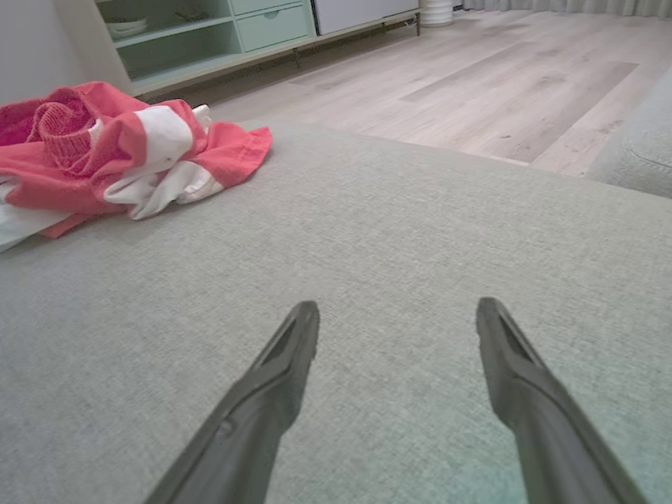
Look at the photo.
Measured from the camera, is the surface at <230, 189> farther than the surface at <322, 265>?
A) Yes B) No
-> A
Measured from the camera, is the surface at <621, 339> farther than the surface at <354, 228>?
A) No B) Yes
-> A
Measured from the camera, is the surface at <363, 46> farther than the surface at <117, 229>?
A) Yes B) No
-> A
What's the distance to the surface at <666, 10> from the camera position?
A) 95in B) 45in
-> A
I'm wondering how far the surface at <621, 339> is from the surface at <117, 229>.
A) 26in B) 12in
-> B
